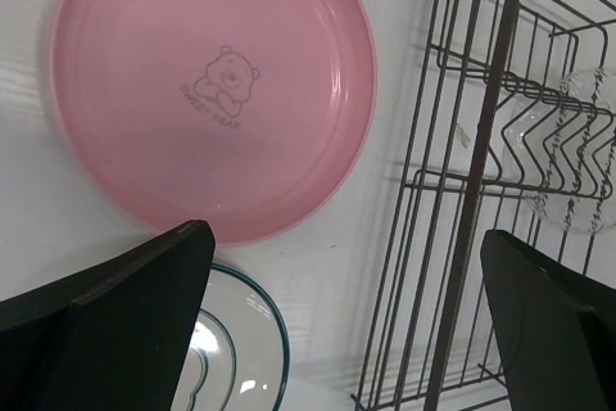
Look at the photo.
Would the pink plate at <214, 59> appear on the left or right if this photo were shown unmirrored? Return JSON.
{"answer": "left"}
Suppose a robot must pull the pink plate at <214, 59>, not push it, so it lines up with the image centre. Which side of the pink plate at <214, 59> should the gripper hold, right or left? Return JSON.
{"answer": "right"}
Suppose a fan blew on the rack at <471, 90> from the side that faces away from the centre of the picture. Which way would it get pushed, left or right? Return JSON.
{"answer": "left"}
